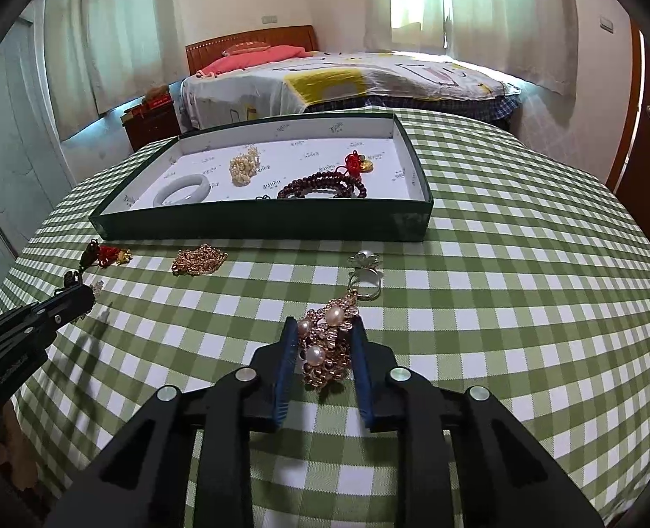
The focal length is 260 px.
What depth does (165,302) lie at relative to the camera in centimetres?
15.6

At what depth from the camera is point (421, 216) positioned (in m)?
0.157

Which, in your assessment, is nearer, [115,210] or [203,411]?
[203,411]

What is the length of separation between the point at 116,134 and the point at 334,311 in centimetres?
268.5

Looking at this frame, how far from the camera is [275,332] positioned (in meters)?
0.138

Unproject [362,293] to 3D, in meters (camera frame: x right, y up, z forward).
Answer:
(0.022, -0.017, 0.151)

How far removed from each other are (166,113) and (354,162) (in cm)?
214.8

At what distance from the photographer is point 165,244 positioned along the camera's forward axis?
200 mm

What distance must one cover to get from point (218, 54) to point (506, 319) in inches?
106.46

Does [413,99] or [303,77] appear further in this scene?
[413,99]

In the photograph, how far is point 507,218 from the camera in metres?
0.191

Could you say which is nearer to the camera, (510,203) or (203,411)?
(203,411)

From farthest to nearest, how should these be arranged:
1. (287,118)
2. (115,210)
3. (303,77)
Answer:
(303,77), (287,118), (115,210)

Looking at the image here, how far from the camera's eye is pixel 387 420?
0.063 m

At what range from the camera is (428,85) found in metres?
0.677

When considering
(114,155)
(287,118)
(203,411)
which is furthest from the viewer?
(114,155)

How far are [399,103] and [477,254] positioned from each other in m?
0.690

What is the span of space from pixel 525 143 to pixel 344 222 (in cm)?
170.4

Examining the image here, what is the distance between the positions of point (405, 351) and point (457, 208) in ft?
0.464

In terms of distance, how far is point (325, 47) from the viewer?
2.035 m

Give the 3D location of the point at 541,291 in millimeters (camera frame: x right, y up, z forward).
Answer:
(152, -20, 136)

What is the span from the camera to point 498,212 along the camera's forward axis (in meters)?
0.197

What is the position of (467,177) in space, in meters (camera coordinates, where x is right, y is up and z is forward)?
(0.153, 0.092, 0.240)
